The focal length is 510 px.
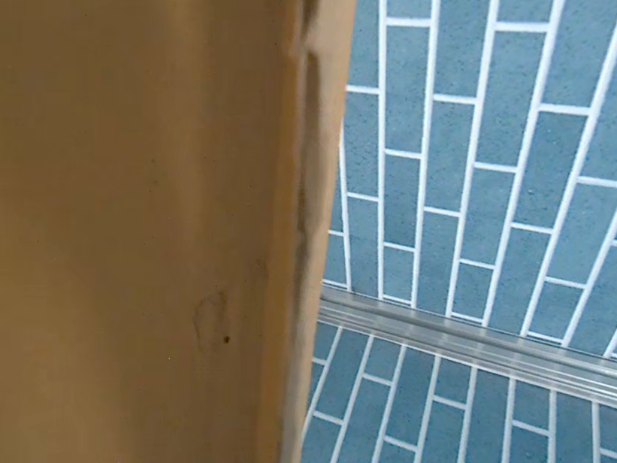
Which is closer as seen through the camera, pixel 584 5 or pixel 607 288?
pixel 584 5

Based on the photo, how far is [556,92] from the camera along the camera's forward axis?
42.0 cm

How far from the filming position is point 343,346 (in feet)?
2.21

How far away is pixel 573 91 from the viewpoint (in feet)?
1.36

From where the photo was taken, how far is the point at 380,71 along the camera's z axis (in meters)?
0.46

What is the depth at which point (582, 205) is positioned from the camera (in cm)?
48.3

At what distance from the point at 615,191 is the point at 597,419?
0.867 feet

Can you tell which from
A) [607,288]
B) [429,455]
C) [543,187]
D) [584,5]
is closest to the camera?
[584,5]

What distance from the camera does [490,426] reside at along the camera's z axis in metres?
0.60

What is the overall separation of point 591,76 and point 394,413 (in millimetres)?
385

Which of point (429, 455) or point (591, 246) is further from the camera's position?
point (429, 455)

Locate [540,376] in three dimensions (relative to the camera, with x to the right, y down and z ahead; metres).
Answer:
(0.258, 0.152, 0.622)

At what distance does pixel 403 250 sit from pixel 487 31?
0.26 m

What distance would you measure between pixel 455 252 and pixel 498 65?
215 millimetres

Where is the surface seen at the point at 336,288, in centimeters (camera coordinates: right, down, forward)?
(3.2, 7.0, 69.0)

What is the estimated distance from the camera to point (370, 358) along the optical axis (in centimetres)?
65.9

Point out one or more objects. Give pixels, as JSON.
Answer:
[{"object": "raised panel", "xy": [25, 123]}]

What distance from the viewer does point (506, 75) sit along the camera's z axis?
0.42m
